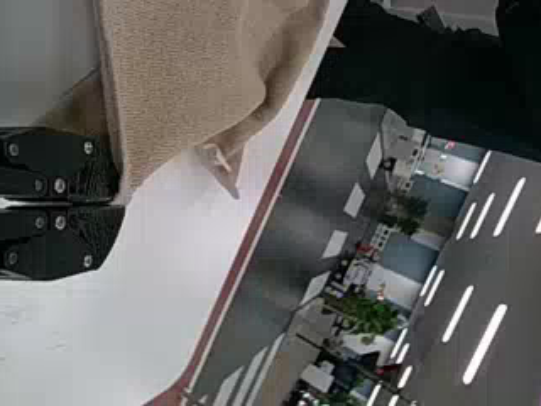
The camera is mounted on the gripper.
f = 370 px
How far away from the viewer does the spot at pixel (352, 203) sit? 7.06 m.
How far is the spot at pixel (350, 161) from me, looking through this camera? 5.41 m.
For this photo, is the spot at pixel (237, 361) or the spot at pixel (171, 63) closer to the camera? The spot at pixel (171, 63).
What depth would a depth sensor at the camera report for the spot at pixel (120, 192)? 0.24 m.
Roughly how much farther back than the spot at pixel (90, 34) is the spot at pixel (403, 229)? 13.75 m.
